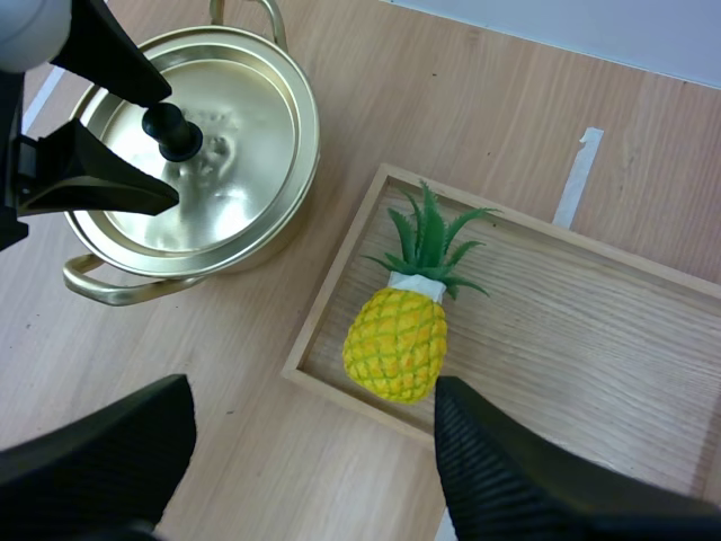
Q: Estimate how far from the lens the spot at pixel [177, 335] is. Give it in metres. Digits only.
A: 0.319
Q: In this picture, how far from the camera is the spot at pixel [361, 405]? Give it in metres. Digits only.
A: 0.268
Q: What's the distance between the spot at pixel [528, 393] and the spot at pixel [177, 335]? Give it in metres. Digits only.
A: 0.246
